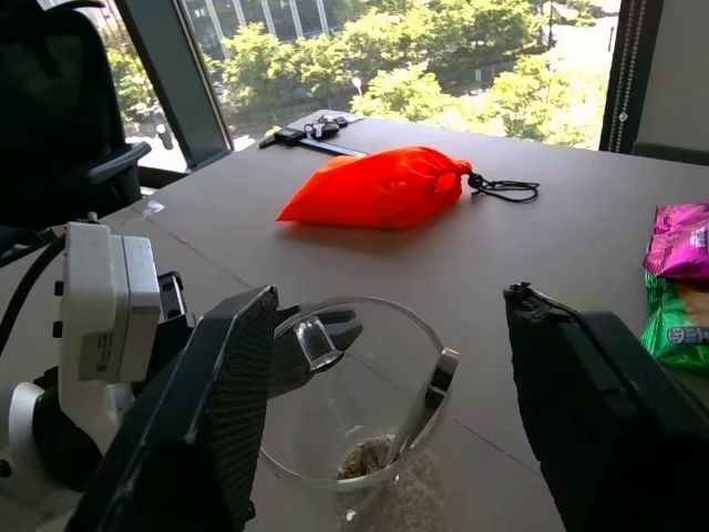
closest to cam between the point at column 660, row 302 and the point at column 117, row 167?
A. the point at column 660, row 302 B. the point at column 117, row 167
A
how far the point at column 294, row 278 from the point at column 558, row 276
A. 4.4 inches B. 9.4 inches
B
Estimate the camera's range to the point at column 288, row 253.
A. 90.4 inches B. 18.7 inches C. 41.2 inches
B
Please report the distance between the lens and the point at column 632, row 366.
A. 7.7 inches B. 4.4 inches C. 13.6 inches D. 2.5 inches
D
